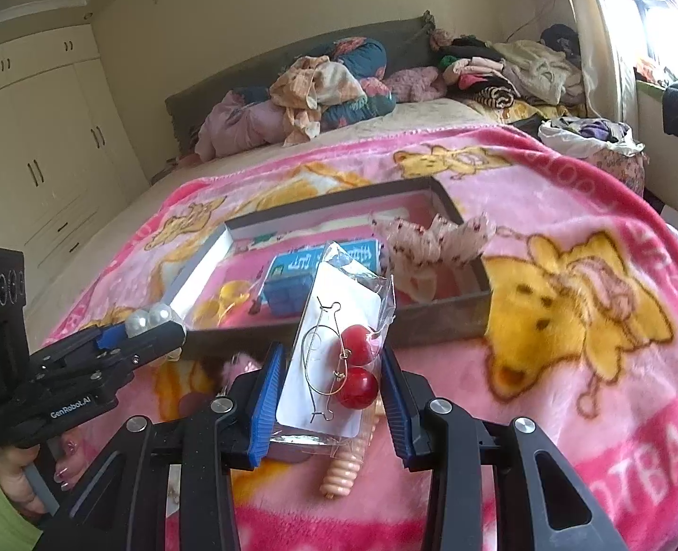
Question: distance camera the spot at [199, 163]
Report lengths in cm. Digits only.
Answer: 154.8

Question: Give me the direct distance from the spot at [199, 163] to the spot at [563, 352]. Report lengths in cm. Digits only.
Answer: 187.7

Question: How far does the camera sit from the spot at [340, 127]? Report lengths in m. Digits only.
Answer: 1.110

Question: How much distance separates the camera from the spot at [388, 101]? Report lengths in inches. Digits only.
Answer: 42.8

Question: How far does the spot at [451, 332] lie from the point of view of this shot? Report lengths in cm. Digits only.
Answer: 18.4

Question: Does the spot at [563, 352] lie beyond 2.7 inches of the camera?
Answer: yep

